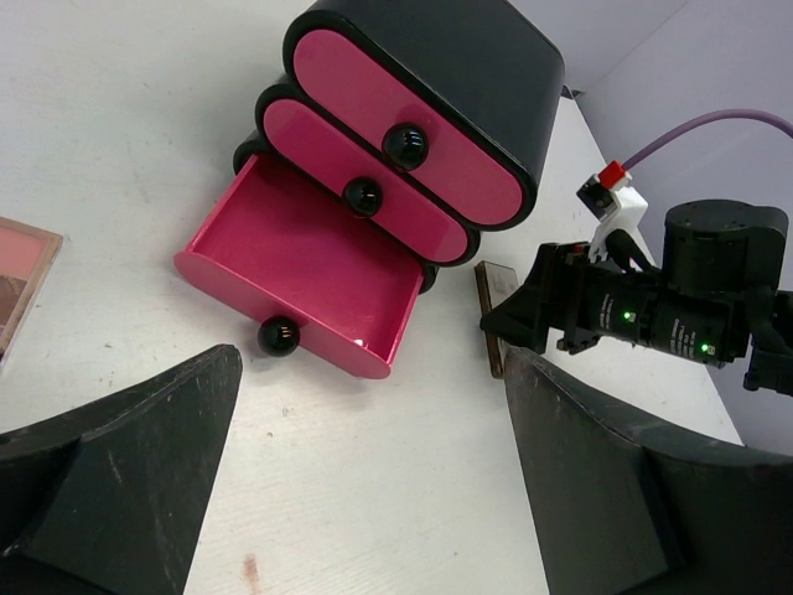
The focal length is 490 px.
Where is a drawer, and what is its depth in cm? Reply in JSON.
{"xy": [299, 133], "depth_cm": 34.6}
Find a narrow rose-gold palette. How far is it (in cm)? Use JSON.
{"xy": [29, 248], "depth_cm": 30.8}
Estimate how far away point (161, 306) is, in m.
0.34
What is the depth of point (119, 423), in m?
0.09
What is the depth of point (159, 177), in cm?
38.1
